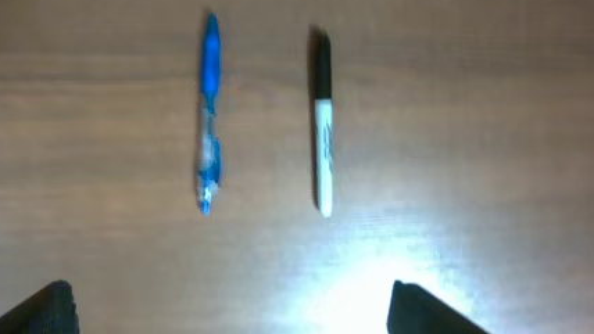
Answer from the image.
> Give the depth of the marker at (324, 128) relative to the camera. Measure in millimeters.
339 millimeters.
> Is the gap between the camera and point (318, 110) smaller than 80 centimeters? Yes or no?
Yes.
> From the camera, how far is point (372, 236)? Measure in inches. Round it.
15 inches.
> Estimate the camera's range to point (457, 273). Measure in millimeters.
395 millimeters.
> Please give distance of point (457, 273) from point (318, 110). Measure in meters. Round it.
0.18 meters.
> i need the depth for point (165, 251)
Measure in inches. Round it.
13 inches.
